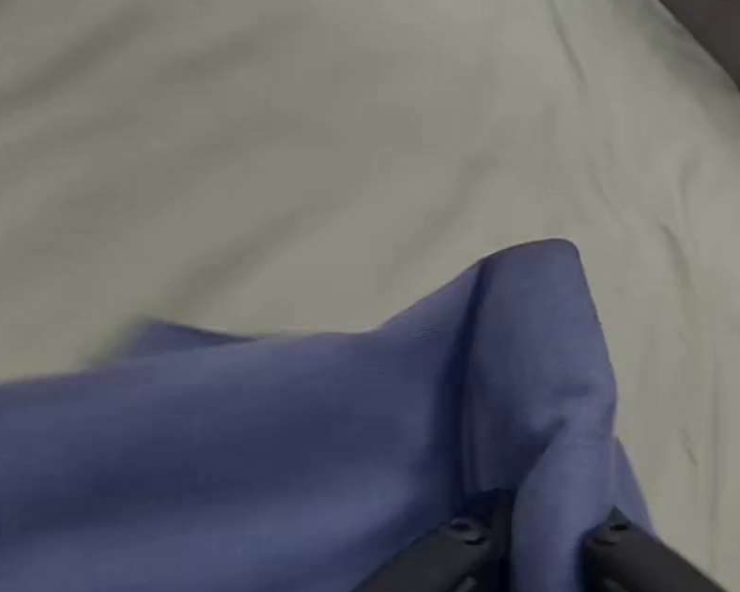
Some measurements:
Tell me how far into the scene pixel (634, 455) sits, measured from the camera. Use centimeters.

23.2 cm.

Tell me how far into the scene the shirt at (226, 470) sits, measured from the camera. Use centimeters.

15.4 cm.

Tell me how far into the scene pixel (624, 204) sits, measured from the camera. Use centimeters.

36.0 cm.

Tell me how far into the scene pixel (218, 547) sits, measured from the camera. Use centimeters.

14.3 cm.

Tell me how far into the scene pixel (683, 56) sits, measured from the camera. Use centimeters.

70.9 cm.

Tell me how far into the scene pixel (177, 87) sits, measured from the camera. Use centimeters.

26.4 cm.

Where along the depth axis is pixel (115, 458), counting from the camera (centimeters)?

14.4 cm.

